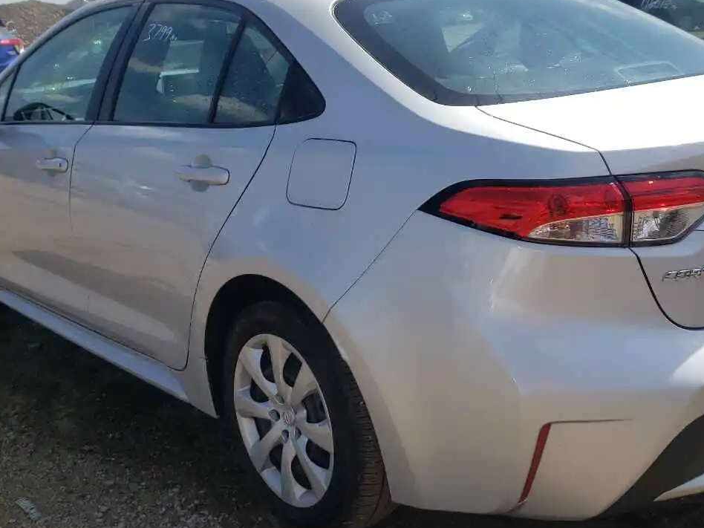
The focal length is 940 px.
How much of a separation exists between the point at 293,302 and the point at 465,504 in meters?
0.71

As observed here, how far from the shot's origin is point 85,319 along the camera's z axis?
3719 millimetres

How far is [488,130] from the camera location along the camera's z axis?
2.19 metres

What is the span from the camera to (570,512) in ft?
7.23

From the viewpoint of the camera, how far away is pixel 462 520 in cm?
287

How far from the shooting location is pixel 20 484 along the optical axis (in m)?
3.33

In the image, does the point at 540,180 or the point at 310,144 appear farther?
the point at 310,144

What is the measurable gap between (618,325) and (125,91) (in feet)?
6.94

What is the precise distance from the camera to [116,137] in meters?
3.34

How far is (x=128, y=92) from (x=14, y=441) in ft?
4.48

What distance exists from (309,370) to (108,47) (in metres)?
1.72

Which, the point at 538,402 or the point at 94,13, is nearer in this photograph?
the point at 538,402

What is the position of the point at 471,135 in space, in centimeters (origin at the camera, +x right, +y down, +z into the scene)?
(28, -30, 219)

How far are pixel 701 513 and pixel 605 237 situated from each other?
1.19m

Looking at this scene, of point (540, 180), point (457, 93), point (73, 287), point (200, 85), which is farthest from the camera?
point (73, 287)

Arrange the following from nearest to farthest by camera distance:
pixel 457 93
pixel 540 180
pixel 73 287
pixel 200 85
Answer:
pixel 540 180 → pixel 457 93 → pixel 200 85 → pixel 73 287

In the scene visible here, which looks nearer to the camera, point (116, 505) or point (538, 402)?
point (538, 402)

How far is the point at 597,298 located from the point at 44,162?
8.11ft

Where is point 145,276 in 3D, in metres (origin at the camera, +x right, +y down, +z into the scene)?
(-0.68, 0.04, 3.19)

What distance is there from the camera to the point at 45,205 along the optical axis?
12.4ft

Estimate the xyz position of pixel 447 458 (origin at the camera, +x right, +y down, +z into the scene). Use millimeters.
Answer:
(232, 469, 2279)

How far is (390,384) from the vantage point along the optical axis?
7.57 ft

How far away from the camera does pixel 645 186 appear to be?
2018mm
